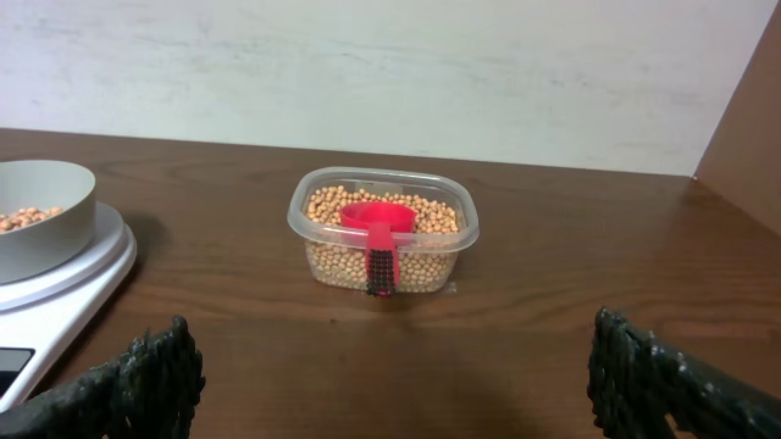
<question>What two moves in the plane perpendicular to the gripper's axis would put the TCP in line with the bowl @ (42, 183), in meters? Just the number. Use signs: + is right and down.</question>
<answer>-0.29, 0.04</answer>
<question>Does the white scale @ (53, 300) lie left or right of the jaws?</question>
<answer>left</answer>
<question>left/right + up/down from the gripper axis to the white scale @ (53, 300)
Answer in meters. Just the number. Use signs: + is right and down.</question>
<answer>-0.24, 0.10</answer>
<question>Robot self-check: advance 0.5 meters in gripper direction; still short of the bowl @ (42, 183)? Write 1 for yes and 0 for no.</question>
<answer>0</answer>
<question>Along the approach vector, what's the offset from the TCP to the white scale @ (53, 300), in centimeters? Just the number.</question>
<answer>16</answer>
